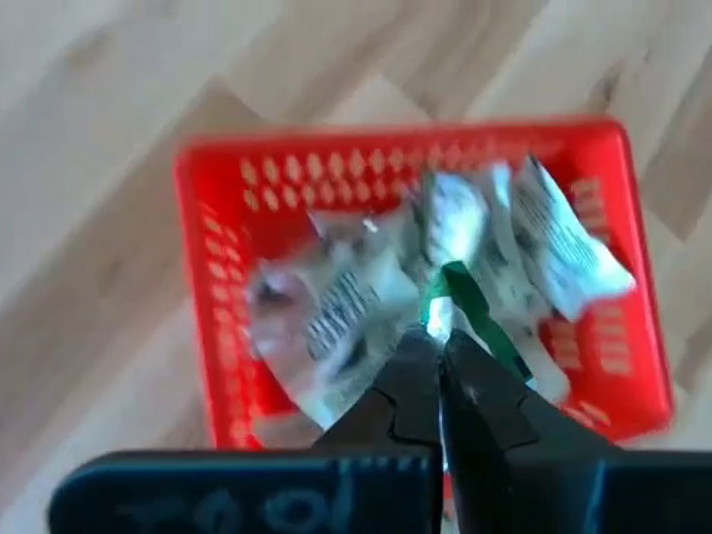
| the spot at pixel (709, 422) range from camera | 0.228 m |
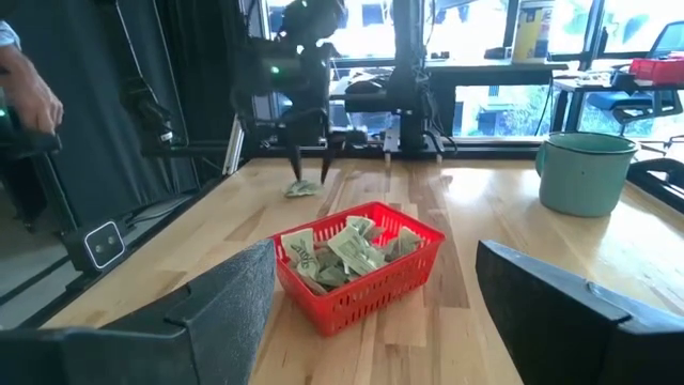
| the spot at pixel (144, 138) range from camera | 0.805 m |
